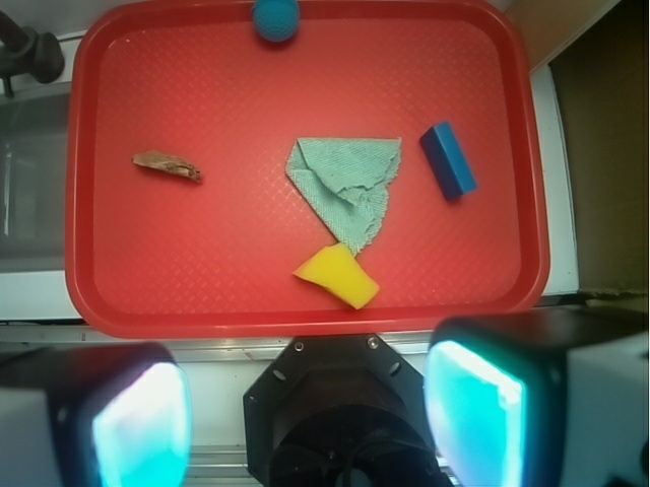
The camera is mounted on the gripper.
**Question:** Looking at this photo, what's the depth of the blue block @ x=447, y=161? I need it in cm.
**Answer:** The blue block @ x=447, y=161 sits about 26.6 cm away.

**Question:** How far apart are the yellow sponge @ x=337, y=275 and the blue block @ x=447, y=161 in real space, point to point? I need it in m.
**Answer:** 0.127 m

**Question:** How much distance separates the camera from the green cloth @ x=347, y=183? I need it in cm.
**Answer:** The depth is 27.5 cm.

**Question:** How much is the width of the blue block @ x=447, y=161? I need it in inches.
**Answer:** 1.1 in or so.

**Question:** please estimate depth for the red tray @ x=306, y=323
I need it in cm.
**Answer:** Maybe 27.1 cm.

